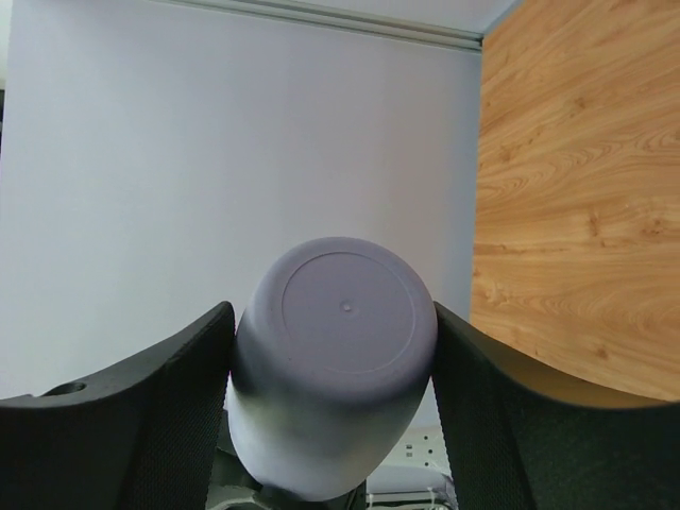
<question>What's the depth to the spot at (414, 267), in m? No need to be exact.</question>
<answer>0.91 metres or so.</answer>
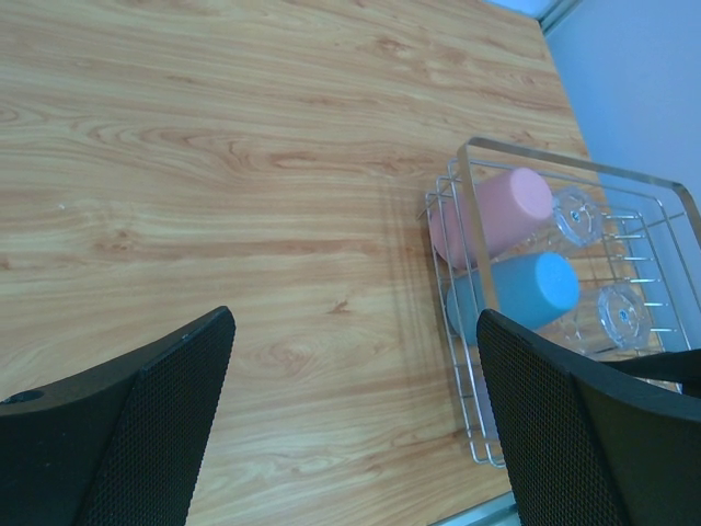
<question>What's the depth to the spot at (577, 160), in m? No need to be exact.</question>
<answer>0.47 metres or so.</answer>
